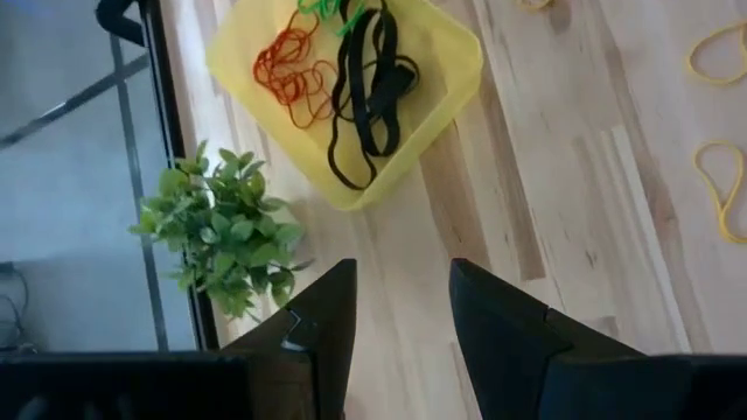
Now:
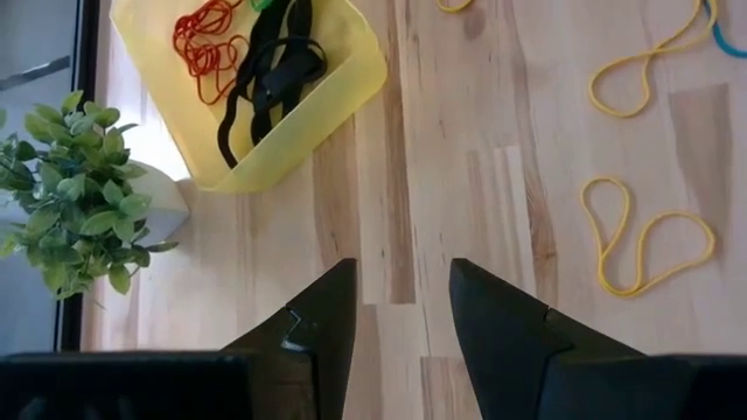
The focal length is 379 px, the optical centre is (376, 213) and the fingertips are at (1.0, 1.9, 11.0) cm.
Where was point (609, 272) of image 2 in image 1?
[731, 225]
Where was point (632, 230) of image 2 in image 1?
out of view
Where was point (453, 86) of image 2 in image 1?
[548, 80]
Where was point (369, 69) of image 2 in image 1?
[470, 82]
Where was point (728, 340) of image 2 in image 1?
out of view
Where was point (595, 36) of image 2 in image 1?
[686, 13]
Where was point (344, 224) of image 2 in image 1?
[464, 218]
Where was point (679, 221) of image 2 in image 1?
out of view
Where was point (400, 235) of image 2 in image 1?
[520, 220]
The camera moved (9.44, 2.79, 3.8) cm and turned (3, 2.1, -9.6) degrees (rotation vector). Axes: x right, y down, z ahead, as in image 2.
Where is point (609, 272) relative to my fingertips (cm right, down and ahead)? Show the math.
Match in image 1: (731, 225)
Lens distortion: small
Corrected for the turn = (731, 225) rotated by (-3, -2.1, 9.6) degrees = (700, 301)
Disparity in x = 700 - 609 = 91 px
Pixels from centre = 700 - 376 = 324 px
Depth = (focal length * move right - pixels from centre * move ahead) / disparity = (379 * 9.44 - 324 * 3.8) / 91 = (3577.76 - 1231.2) / 91 = 2346.56 / 91 = 25.8 cm
Right of the camera: about 16.1 cm
Down from the camera: about 4.1 cm
Offset = (right, down, depth) - fingertips = (16.1, 4.1, 25.8) - (1.0, 1.9, 11.0) = (15.1, 2.2, 14.8) cm
Would the fingertips close on that exact spot? no
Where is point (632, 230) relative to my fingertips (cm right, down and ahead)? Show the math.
Match in image 1: out of view, so can't triangulate
Depth by eye: about 24.8 cm
Right of the camera = (x - centre x) * depth / focal length = (632 - 376) * 24.8 / 379 = 16.8 cm
Down from the camera = (y - centre y) * depth / focal length = (230 - 213) * 24.8 / 379 = 1.1 cm
Offset = (right, down, depth) - fingertips = (16.8, 1.1, 24.8) - (1.0, 1.9, 11.0) = (15.8, -0.8, 13.8) cm
Would the fingertips close on that exact spot? no
